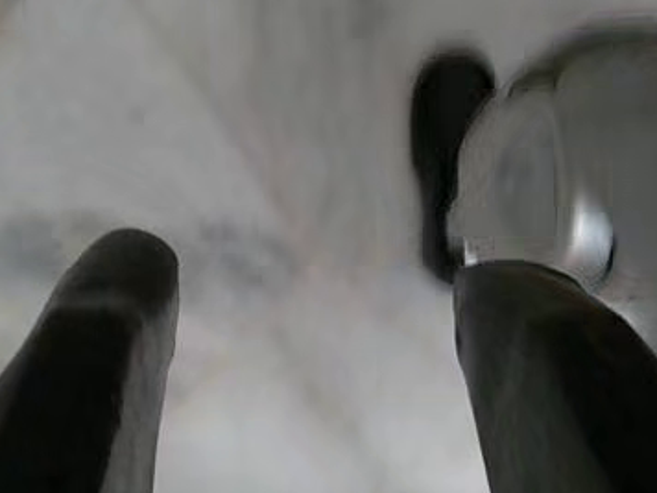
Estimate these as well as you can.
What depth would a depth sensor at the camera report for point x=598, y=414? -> Around 7 cm.
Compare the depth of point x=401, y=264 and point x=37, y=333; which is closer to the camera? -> Point x=37, y=333.
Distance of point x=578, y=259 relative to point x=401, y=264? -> Around 43 cm.
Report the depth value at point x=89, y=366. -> Around 7 cm.
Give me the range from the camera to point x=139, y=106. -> Around 62 cm.
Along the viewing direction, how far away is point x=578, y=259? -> Around 22 cm.
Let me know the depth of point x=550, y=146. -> Around 27 cm.
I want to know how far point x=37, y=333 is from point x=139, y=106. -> Around 57 cm.
